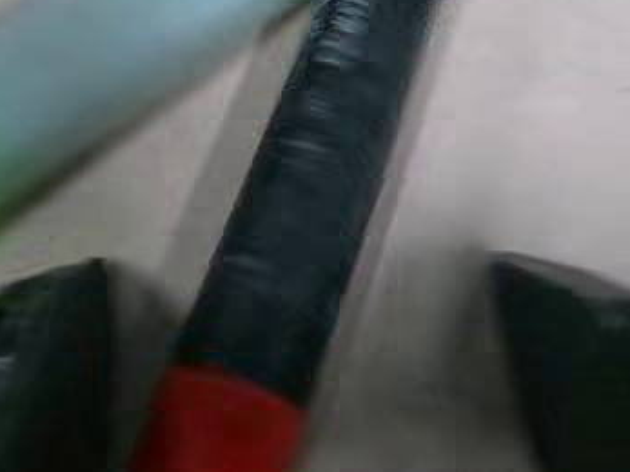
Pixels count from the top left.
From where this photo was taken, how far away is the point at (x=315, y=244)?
9.4 cm or so.

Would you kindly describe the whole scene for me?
A black, slightly shiny rod-like object with a red section at its lower end runs diagonally across a pale greyish surface. Part of a smooth, pale blue-green object is visible in the upper left corner. Two dark, blurry shapes that look like gripper fingers come in at the lower left and lower right, and the whole image is rather out of focus.

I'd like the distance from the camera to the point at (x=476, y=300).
I'd say 10.4 cm.

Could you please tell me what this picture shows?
It is a blurry close-up of a black rod-like object with a red end, lying on a pale surface next to part of a pale blue-green object, with dark gripper fingers at the lower edges.

